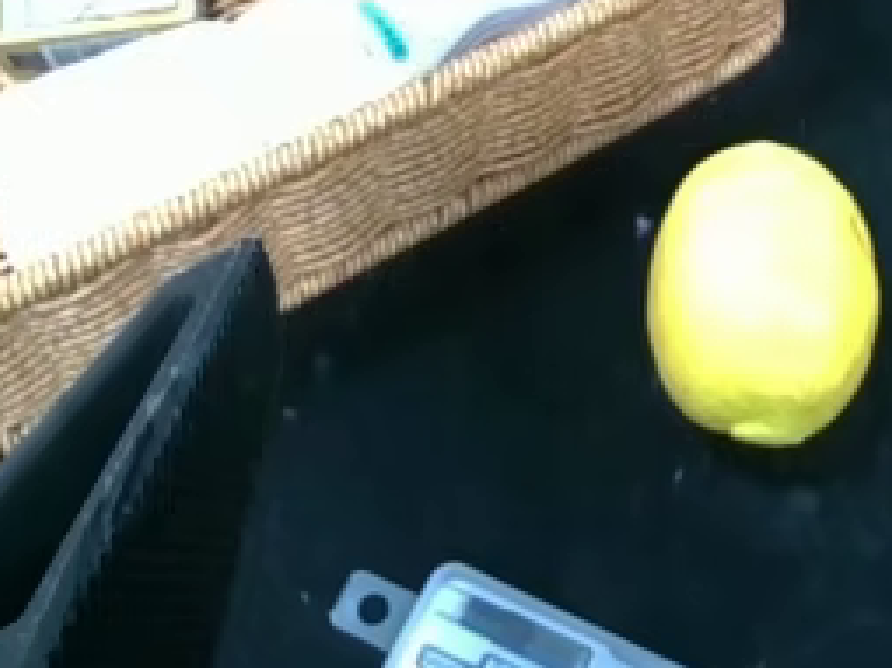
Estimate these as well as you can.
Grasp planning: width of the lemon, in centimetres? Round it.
6
